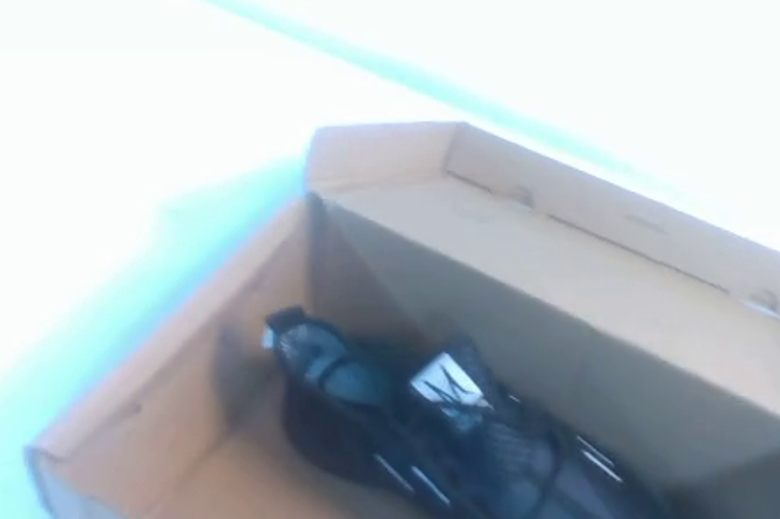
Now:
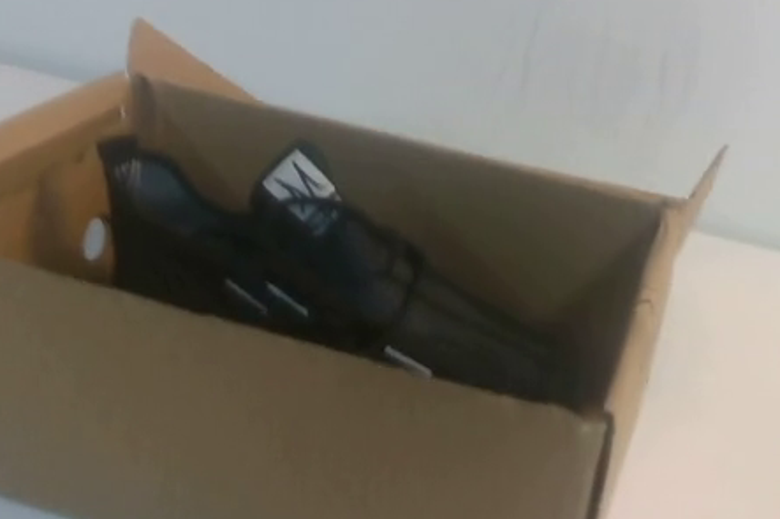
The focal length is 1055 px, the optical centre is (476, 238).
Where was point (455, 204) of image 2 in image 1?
[607, 373]
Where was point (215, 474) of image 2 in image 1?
out of view
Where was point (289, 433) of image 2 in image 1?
out of view
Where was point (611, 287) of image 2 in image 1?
[757, 482]
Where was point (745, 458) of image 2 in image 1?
out of view
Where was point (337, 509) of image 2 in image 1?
out of view
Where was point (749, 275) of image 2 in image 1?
out of view
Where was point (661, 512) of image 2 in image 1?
out of view
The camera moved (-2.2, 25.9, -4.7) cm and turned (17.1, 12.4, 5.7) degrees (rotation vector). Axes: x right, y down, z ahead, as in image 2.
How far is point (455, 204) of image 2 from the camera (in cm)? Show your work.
Same point in image 1: (607, 373)
Lens distortion: small
With the camera's turn undone = (607, 373) rotated by (-17.1, -12.4, -5.7) degrees = (408, 712)
Parallax in y = 712 − 204 = 508 px
Pixels from centre = 712 − 238 = 474 px
Depth = (focal length × move down − pixels from centre × move ahead) ÷ parallax = (1055 × 25.9 − 474 × (-4.7)) ÷ 508 = (27324.5 − (-2227.8)) ÷ 508 = 29552.3 ÷ 508 = 58.2 cm
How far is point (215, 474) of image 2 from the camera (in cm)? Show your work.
Same point in image 1: out of view, so can't triangulate
Depth by eye ≈ 39.5 cm
